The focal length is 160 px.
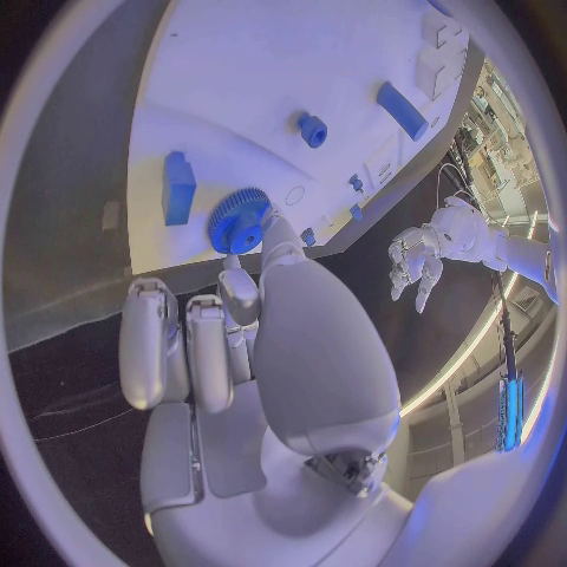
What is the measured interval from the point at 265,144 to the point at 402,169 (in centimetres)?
35.0

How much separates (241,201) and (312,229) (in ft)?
0.583

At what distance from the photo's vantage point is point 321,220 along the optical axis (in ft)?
0.830

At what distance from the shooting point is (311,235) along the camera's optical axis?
0.809 ft

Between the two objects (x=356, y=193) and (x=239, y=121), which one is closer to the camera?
(x=239, y=121)

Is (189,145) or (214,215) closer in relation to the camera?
(189,145)

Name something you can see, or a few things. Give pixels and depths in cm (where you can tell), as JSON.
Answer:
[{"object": "longer blue bar", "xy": [403, 109]}, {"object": "blue block", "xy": [178, 188], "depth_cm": 5.3}, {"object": "gear", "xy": [241, 220], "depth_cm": 11.6}]

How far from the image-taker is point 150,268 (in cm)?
11.3

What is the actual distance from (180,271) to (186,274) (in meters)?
0.011

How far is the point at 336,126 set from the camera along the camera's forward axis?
0.299ft

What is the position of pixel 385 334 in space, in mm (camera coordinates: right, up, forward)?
(734, -283, 921)

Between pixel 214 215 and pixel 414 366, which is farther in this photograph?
pixel 414 366

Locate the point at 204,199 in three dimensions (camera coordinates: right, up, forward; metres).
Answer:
(-0.051, 0.047, 0.098)

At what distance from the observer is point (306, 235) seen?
0.246 meters

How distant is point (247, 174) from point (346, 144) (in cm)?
9.4

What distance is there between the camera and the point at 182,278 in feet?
0.538

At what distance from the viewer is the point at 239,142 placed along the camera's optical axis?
7.8 cm

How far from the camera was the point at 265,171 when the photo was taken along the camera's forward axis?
0.110m
